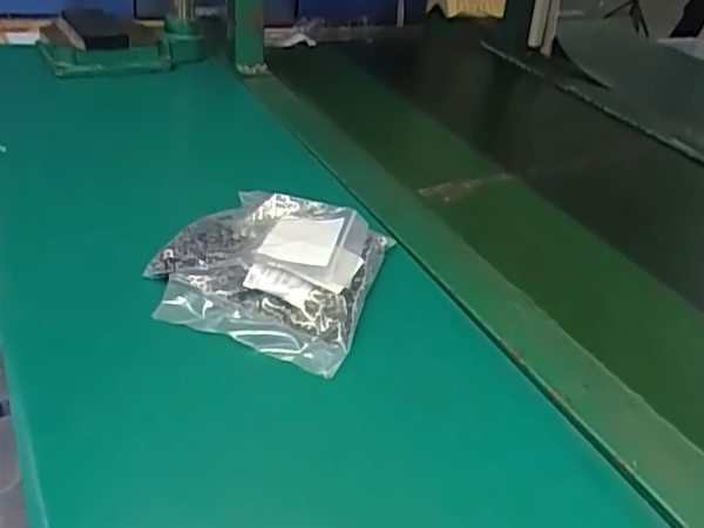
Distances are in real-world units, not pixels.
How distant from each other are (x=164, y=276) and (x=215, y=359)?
0.239ft

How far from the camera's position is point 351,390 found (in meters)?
0.461

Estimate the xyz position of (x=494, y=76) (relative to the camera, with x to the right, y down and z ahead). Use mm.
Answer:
(220, -289, 1050)

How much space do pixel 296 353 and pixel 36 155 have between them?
0.639 m

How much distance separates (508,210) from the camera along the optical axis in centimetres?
70.5

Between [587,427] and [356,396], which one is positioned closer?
[587,427]

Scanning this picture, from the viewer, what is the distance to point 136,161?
2.823 ft

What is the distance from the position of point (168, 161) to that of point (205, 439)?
46.4 cm

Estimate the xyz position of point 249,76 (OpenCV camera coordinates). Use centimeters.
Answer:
(-13.0, -23.8, 86.3)

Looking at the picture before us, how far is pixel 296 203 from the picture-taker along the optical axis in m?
0.526

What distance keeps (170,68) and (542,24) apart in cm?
58.9

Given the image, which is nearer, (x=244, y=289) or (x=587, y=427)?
(x=587, y=427)

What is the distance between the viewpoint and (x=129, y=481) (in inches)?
19.48

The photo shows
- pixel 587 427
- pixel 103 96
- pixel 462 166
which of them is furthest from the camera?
pixel 462 166

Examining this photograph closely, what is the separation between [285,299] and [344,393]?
7.5 cm

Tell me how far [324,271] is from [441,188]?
24.4cm

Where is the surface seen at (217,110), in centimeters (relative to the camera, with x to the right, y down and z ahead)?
(-15.5, -17.7, 78.4)

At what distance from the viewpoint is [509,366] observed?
45.2cm

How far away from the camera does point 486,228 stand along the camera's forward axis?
72.5 cm

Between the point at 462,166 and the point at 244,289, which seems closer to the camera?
the point at 244,289

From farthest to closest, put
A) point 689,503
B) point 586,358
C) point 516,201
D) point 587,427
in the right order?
point 516,201 → point 586,358 → point 587,427 → point 689,503

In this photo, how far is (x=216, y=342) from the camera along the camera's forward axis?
1.463 ft

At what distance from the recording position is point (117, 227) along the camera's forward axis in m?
0.941
